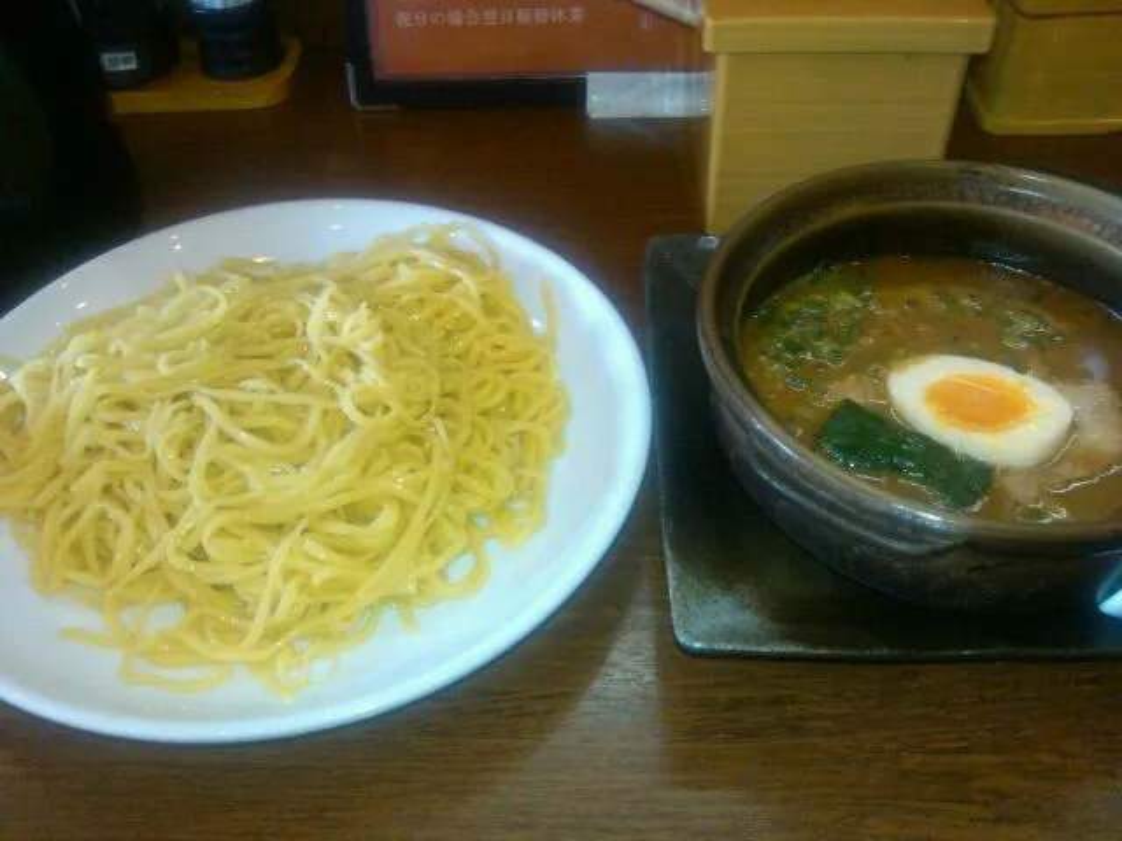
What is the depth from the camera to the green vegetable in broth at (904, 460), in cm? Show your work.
Opposite edges: (824, 422), (983, 498)
Physical size across the view ≈ 5.1 cm
Size in the image = sqrt((983 - 824)^2 + (498 - 422)^2) = 176 px
Focal length ≈ 1170 px
Distance = focal length * physical size / size in the image = 1170 * 5.1 / 176 = 33.9 cm
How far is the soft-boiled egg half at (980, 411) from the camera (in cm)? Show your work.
Opposite edges: (887, 375), (1065, 438)
Physical size across the view ≈ 5.8 cm
Size in the image = sqrt((1065 - 887)^2 + (438 - 375)^2) = 189 px
Distance = focal length * physical size / size in the image = 1170 * 5.8 / 189 = 35.9 cm
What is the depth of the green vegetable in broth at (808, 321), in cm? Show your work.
Opposite edges: (751, 316), (864, 315)
Physical size across the view ≈ 3.7 cm
Size in the image = sqrt((864 - 751)^2 + (316 - 315)^2) = 113 px
Distance = focal length * physical size / size in the image = 1170 * 3.7 / 113 = 38.3 cm
